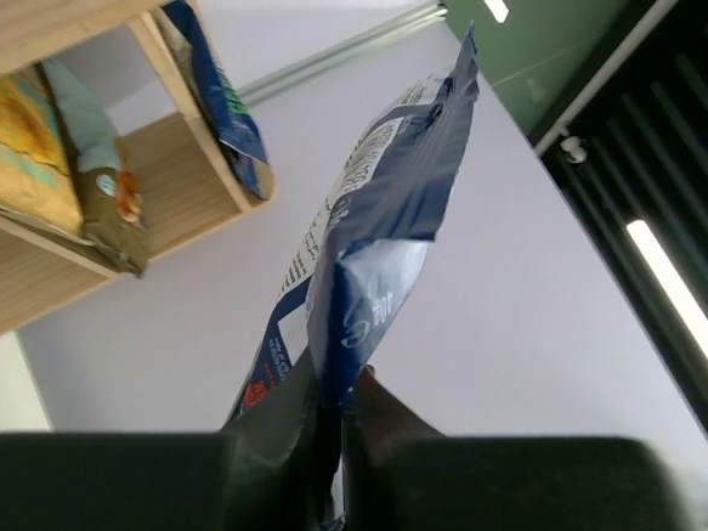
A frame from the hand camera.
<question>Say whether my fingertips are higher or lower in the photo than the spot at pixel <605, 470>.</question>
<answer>higher</answer>
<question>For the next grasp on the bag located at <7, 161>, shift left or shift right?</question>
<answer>left</answer>
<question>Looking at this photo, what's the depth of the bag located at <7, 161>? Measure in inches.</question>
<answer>16.0 inches</answer>
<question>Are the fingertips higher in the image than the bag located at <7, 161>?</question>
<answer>no</answer>
